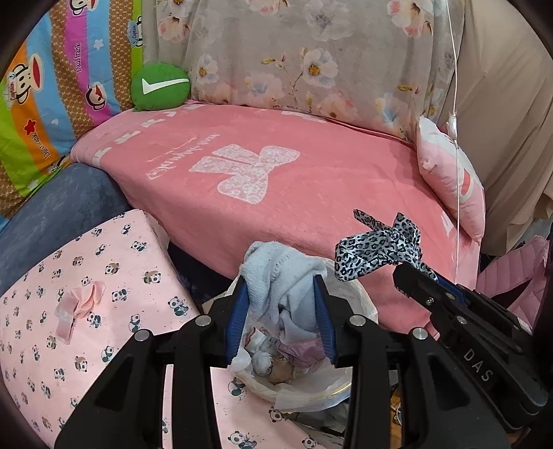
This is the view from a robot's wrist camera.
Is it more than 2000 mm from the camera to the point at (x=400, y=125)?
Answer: Nope.
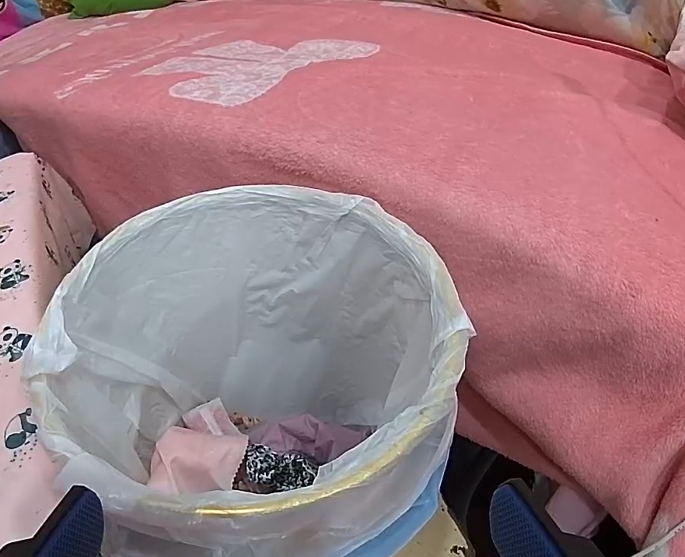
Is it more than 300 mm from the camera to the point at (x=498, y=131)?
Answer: Yep.
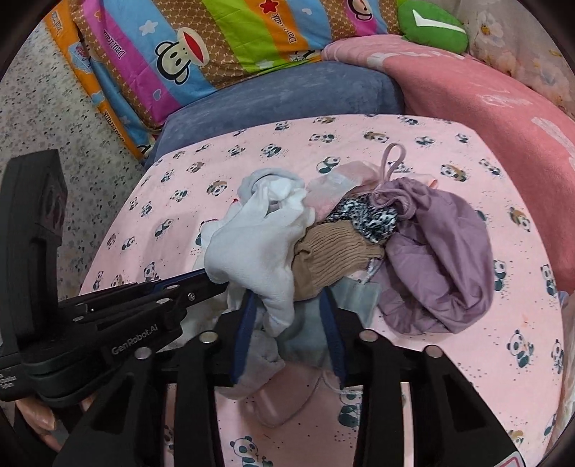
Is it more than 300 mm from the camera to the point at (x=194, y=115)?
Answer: Yep.
